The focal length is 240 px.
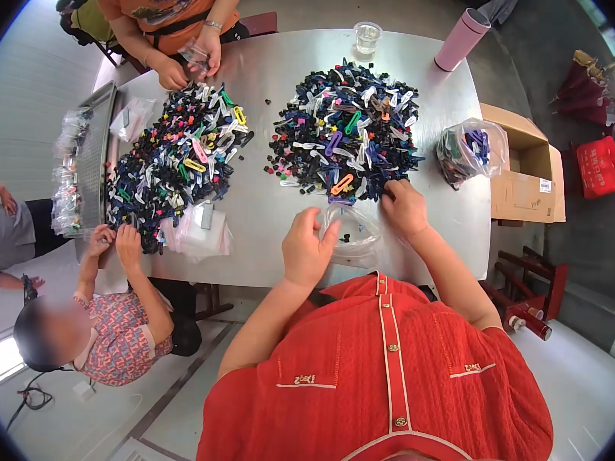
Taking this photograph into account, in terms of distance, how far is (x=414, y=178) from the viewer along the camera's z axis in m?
0.490

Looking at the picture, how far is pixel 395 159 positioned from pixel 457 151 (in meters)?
0.142

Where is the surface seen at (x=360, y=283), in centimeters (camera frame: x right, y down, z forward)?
(9.6, 9.5, 41.3)

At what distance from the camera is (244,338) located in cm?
35.9

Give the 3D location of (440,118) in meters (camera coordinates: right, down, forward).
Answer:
(0.331, -0.284, 0.476)

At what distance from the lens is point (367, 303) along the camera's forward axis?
12.18 inches

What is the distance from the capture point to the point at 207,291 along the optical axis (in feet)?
3.884

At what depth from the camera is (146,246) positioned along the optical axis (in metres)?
0.567

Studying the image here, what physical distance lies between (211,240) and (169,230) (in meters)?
0.145

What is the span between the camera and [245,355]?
0.340 metres

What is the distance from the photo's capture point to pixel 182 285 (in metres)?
0.845

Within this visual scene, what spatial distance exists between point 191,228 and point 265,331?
332 mm

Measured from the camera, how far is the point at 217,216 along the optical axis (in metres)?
0.533

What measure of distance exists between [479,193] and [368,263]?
1.084 feet

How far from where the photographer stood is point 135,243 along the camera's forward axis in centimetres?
51.5

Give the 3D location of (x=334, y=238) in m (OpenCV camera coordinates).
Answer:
(0.044, 0.012, 0.385)

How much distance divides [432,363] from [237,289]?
4.669 ft
